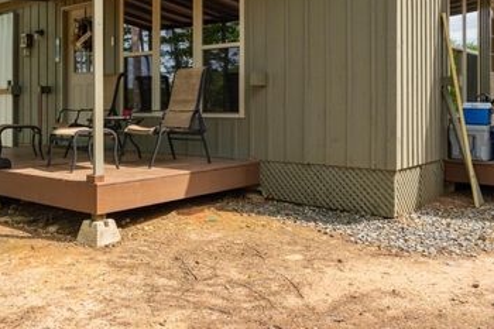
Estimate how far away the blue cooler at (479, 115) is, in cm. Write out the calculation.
Edge pixels: (463, 112), (492, 112)
True size ≈ 28.0 cm
Size in pixels = 492 - 463 = 29 px
Focal length ≈ 570 px
Depth = focal length × true size / size in pixels = 570 × 28.0 / 29 = 550.3 cm
